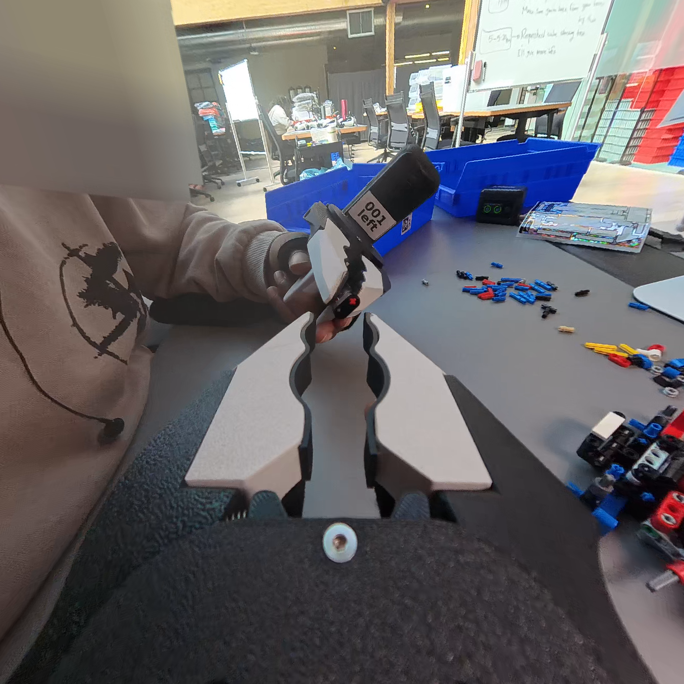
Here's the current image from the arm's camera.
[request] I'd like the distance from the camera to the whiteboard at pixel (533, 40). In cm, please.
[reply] 215.4 centimetres
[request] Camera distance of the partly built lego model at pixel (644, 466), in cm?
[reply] 16.2 centimetres
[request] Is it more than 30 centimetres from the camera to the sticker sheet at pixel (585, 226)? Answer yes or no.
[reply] yes
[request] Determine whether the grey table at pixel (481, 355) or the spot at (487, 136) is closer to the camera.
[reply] the grey table at pixel (481, 355)
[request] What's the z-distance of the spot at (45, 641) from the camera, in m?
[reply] 0.042 metres
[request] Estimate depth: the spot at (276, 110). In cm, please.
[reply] 402.1 centimetres
